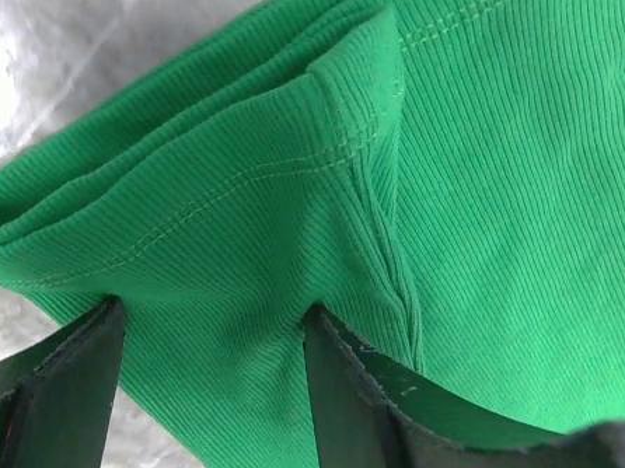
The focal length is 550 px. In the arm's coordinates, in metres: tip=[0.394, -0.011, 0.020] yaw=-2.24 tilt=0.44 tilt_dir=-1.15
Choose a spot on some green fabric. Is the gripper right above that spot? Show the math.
Green fabric: at (423, 146)
Where the gripper would land: (206, 297)
Gap right in the image: about 0.062 m
Gap up in the image: about 0.040 m
Image right, in the arm's axes = (cos(yaw), sin(yaw)) = (cos(-2.24), sin(-2.24)) = (-0.620, -0.784)
Image up, in the arm's axes = (-sin(yaw), cos(yaw)) = (0.784, -0.620)
Move = gap right * image right + gap up * image up = 0.062 * (-0.620, -0.784) + 0.040 * (0.784, -0.620) = (-0.007, -0.073) m
Goal = tip + move = (0.394, -0.011) + (-0.007, -0.073) = (0.387, -0.084) m
Distance to move = sqrt((-0.007)^2 + (-0.073)^2) = 0.073 m
Lined up (within 0.02 m)? 0.073 >= 0.02, so no
